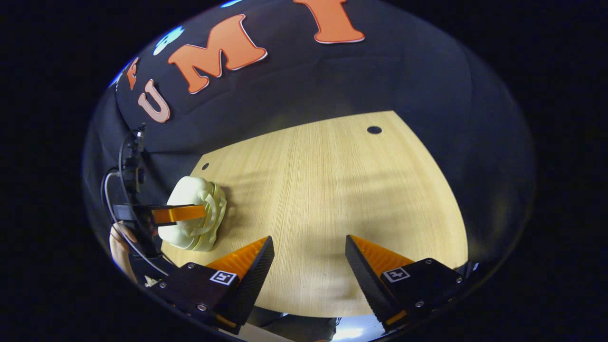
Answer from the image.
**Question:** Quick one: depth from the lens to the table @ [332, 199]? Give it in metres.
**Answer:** 0.370 m

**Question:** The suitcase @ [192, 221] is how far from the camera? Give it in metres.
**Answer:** 0.299 m

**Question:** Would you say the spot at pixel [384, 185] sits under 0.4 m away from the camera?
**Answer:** yes

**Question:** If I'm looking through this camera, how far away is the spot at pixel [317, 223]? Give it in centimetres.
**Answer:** 34.1 cm

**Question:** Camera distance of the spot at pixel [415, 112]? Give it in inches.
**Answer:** 18.4 in

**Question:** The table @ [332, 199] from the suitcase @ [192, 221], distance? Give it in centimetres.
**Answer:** 37.1 cm

